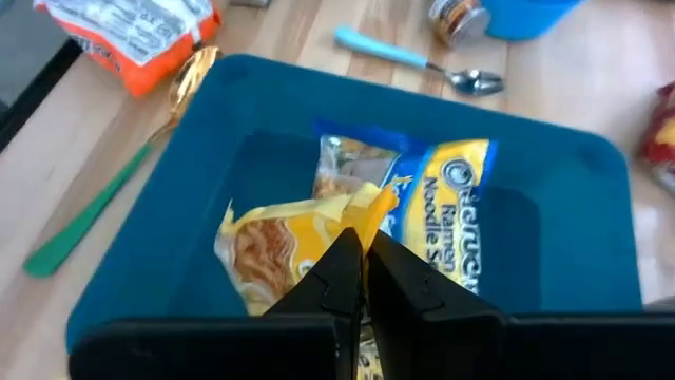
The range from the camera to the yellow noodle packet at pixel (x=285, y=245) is 5.2 inches.
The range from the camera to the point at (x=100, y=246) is 9.1 inches.
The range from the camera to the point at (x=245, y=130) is 10.4 inches.
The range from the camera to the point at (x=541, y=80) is 12.2 inches.
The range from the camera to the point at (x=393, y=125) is 8.9 inches.
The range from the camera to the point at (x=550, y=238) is 9.5 inches.
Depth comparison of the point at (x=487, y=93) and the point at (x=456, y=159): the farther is the point at (x=487, y=93).
